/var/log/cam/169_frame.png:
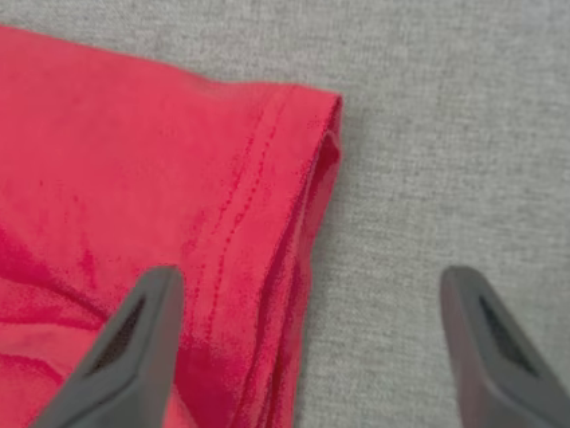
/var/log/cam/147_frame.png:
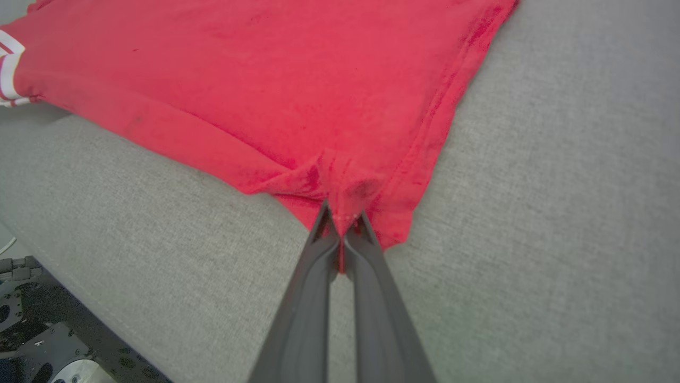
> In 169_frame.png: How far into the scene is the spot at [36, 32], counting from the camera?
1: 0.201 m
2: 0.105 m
1
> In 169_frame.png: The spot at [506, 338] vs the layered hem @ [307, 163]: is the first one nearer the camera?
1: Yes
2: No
1
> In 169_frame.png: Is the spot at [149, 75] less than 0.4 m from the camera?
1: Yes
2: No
1
